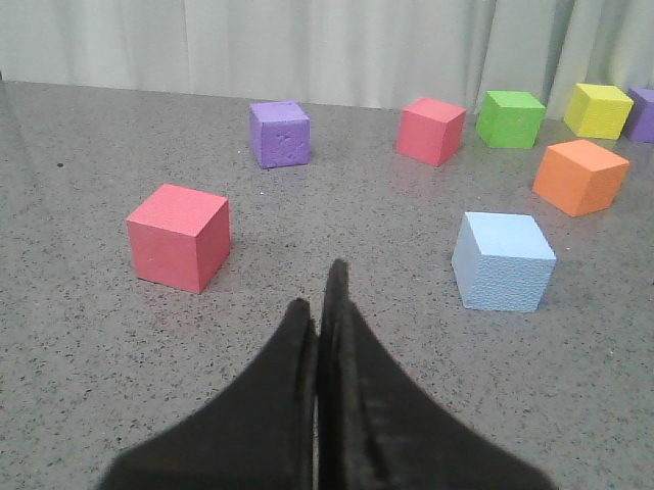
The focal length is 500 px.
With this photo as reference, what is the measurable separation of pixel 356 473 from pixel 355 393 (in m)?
0.014

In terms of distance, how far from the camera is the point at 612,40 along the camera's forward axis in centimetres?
73.1

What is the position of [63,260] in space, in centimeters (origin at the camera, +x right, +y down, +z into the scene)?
(-23.2, 3.4, 44.4)

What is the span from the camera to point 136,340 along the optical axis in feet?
1.230

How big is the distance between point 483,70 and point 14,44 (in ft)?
2.296

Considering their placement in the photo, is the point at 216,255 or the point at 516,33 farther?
the point at 516,33

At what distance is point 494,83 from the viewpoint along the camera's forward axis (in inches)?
29.44

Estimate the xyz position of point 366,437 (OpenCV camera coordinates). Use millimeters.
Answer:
(5, 28, 67)

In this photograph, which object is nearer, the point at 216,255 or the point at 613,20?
the point at 216,255

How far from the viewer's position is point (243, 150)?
25.00 inches

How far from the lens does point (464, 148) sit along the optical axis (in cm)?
67.8

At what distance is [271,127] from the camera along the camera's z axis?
1.875 ft

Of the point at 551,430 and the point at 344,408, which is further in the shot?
the point at 551,430

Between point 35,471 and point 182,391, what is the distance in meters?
0.092

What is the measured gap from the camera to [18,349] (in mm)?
362

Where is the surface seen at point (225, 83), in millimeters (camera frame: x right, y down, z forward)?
(-157, -214, 772)

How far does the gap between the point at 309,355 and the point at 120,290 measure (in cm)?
35.6

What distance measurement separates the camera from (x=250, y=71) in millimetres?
761

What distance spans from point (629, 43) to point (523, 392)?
1.946 ft

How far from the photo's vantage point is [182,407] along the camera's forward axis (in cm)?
33.1

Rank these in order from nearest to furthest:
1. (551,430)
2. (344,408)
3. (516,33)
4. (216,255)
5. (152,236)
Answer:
(344,408) < (551,430) < (152,236) < (216,255) < (516,33)

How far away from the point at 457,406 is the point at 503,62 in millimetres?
552

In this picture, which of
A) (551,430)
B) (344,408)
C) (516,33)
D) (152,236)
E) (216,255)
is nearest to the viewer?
(344,408)
